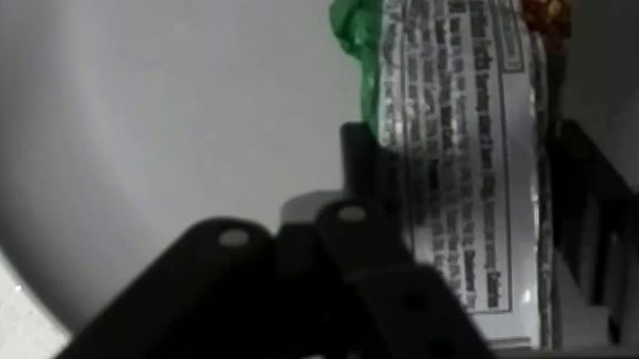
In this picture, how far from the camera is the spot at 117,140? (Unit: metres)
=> About 0.219 m.
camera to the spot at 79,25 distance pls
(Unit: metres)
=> About 0.205 m.
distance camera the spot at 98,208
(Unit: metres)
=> About 0.224 m.
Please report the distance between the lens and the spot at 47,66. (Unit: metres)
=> About 0.208 m.
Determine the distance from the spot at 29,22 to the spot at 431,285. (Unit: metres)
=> About 0.144 m.
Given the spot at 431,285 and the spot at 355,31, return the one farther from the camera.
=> The spot at 355,31.
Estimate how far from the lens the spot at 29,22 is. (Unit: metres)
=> About 0.203 m.
